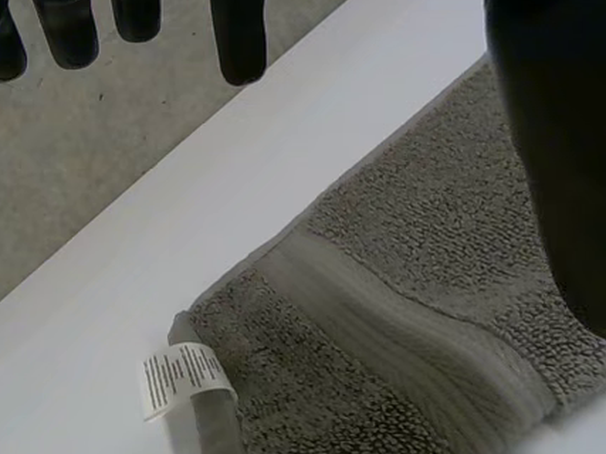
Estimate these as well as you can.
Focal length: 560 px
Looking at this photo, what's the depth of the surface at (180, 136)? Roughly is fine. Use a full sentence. The surface at (180, 136) lies at roughly 0.66 meters from the camera.
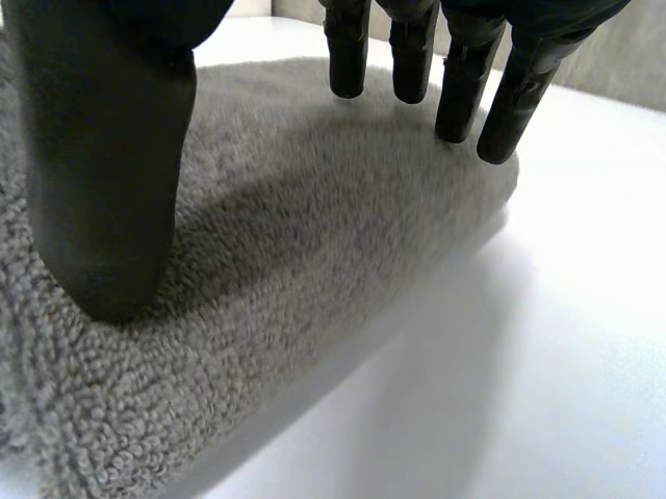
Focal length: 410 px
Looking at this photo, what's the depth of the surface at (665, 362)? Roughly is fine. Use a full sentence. The surface at (665, 362) lies at roughly 0.15 meters from the camera.
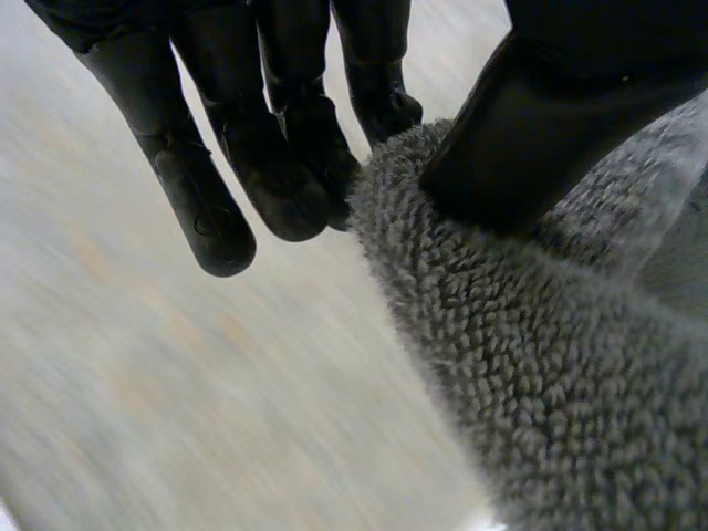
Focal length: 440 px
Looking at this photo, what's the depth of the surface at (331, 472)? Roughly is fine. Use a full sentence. The surface at (331, 472) lies at roughly 0.56 meters from the camera.
